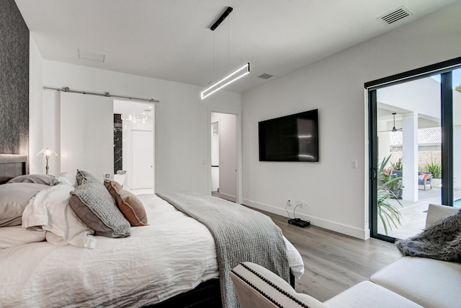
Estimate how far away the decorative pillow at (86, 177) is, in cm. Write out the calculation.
Endpoints: (77, 184), (101, 182)
Actual size ≈ 25.6 cm
Size in the image = √((101 - 77)² + (184 - 182)²) = 24 px
Focal length ≈ 220 px
Depth = focal length · actual size / size in the image = 220 · 25.6 / 24 = 234.7 cm
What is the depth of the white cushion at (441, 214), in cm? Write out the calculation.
Endpoints: (425, 227), (459, 208)
Actual size ≈ 32.1 cm
Size in the image = √((459 - 425)² + (227 - 208)²) = 39 px
Depth = focal length · actual size / size in the image = 220 · 32.1 / 39 = 181.1 cm
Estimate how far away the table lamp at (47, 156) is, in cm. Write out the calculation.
Endpoints: (56, 153), (45, 174)
Actual size ≈ 33.2 cm
Size in the image = √((56 - 45)² + (174 - 153)²) = 24 px
Depth = focal length · actual size / size in the image = 220 · 33.2 / 24 = 304.3 cm
